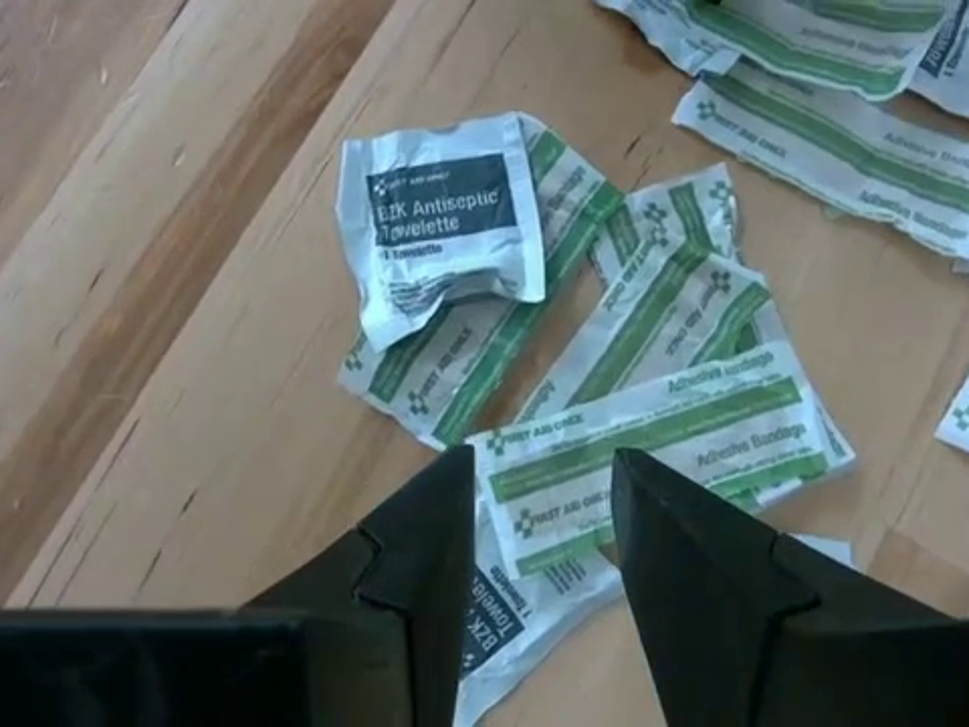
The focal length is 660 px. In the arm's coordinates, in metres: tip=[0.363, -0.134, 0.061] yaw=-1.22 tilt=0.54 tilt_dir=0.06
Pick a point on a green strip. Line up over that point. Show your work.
Green strip: pixel (552, 471)
Spot straight below the gripper: (491, 480)
Gap right in the picture ≈ 0.015 m
Gap up in the picture ≈ 0.003 m
Picture right, in the arm's axes = (cos(yaw), sin(yaw)) = (cos(-1.22), sin(-1.22)) = (0.344, -0.939)
Picture up, in the arm's axes = (-sin(yaw), cos(yaw)) = (0.939, 0.344)
Move = gap right · picture right + gap up · picture up = 0.015 · (0.344, -0.939) + 0.003 · (0.939, 0.344) = (0.008, -0.013) m
New position = tip + move = (0.363, -0.134) + (0.008, -0.013) = (0.371, -0.147) m
Length of the move = √(0.008² + (-0.013)²) = 0.015 m
Already lined up (within 0.02 m)? 0.015 < 0.02, so yes
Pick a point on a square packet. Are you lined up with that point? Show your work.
Square packet: pixel (435, 209)
Spot straight below the gripper: (491, 480)
Gap right in the picture ≈ -0.015 m
Gap up in the picture ≈ 0.067 m
Picture right, in the arm's axes = (cos(yaw), sin(yaw)) = (cos(-1.22), sin(-1.22)) = (0.344, -0.939)
Picture up, in the arm's axes = (-sin(yaw), cos(yaw)) = (0.939, 0.344)
Move = gap right · picture right + gap up · picture up = -0.015 · (0.344, -0.939) + 0.067 · (0.939, 0.344) = (0.058, 0.037) m
New position = tip + move = (0.363, -0.134) + (0.058, 0.037) = (0.421, -0.097) m
Length of the move = √(0.058² + 0.037²) = 0.069 m
Lined up (within 0.02 m)? 0.069 ≥ 0.02, so no
